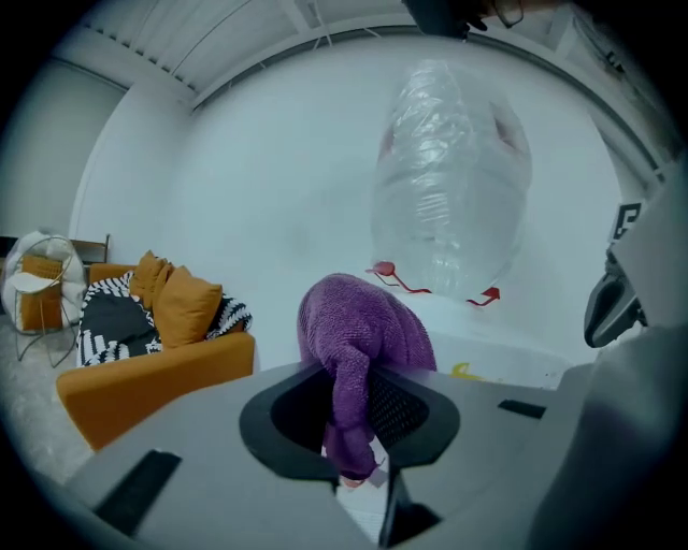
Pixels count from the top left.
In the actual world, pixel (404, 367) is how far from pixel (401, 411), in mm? 29mm or so.
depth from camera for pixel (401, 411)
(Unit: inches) I'd estimate 2.5in.
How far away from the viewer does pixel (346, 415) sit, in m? Its depth is about 0.078m.
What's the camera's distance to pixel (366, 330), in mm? 92mm, roughly.
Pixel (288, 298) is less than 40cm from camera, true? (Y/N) N.
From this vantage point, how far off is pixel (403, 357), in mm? Looks like 101mm.
